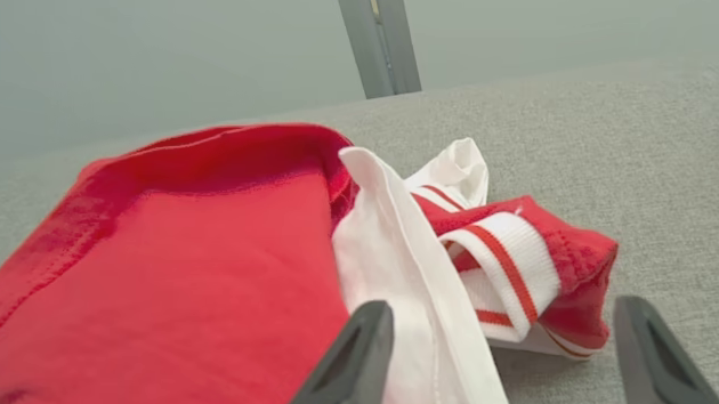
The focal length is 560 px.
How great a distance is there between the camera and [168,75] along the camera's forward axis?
0.775m

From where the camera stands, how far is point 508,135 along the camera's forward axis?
32.1 centimetres

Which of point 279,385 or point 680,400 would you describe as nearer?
point 680,400

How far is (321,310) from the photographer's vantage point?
16.8 centimetres

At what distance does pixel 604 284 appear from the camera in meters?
0.149

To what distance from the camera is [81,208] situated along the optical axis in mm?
242

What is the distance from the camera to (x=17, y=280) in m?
0.221

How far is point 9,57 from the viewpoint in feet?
2.580

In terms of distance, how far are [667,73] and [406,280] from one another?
0.293m

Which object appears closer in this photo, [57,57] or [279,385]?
[279,385]

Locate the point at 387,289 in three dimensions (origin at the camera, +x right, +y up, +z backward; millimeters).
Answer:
(8, -26, -169)

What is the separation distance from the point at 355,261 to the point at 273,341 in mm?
37

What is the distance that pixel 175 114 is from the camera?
80.1 cm

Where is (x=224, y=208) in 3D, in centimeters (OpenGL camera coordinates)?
(-5.1, -0.3, -23.6)

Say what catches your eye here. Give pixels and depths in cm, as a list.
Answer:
- garment (210,320): 17.6 cm

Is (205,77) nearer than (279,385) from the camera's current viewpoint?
No

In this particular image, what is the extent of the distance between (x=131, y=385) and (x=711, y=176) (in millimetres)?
249

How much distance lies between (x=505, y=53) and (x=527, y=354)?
23.51 inches
